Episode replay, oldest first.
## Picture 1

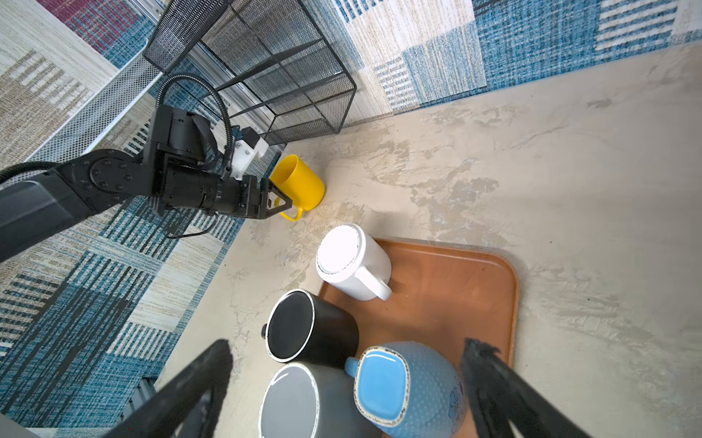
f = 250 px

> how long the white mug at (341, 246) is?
110 millimetres
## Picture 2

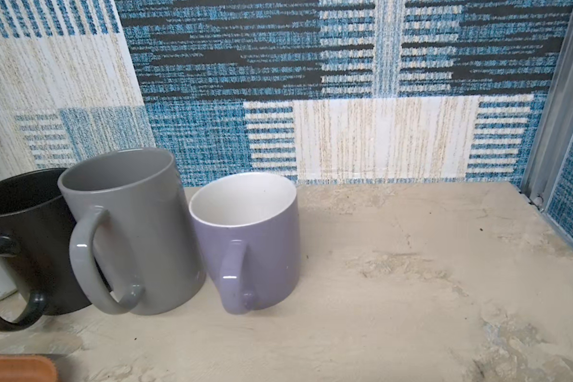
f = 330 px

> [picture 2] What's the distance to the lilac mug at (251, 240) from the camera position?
238 millimetres
